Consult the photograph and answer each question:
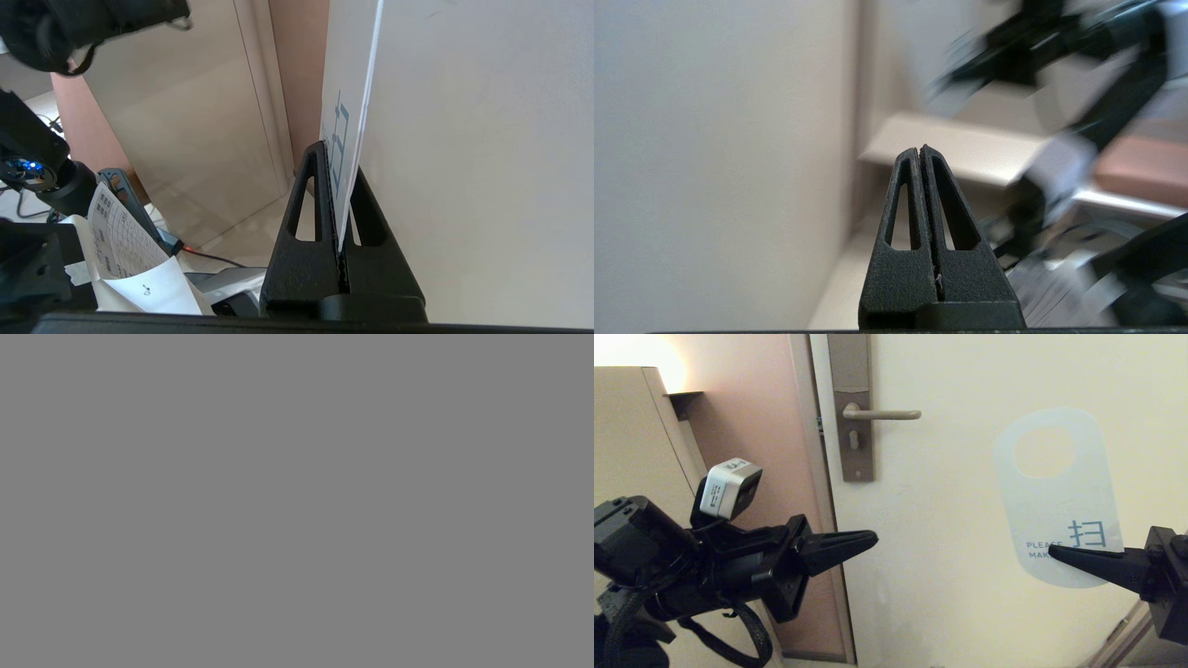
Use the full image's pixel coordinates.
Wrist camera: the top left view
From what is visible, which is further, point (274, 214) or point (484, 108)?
point (274, 214)

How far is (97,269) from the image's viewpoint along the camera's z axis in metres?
0.27

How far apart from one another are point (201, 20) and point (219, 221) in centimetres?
68.6

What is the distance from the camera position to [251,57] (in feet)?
2.12

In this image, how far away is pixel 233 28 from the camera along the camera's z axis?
58.0 cm

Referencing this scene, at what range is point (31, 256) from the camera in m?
0.26

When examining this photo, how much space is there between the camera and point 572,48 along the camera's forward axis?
0.839 feet

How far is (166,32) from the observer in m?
0.56

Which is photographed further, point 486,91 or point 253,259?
point 253,259

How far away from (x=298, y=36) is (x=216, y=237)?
0.78m

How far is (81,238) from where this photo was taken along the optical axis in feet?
0.94

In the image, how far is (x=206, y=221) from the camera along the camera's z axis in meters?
1.02

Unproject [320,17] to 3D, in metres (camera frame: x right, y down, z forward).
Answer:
(0.041, -0.278, 0.545)

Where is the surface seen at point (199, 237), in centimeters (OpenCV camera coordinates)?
(-35.4, 24.9, 107.0)

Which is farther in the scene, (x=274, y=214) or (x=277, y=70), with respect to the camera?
(x=274, y=214)

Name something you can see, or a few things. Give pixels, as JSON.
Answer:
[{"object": "sign", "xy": [346, 117]}]

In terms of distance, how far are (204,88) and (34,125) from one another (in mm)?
303

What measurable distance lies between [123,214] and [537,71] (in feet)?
1.64
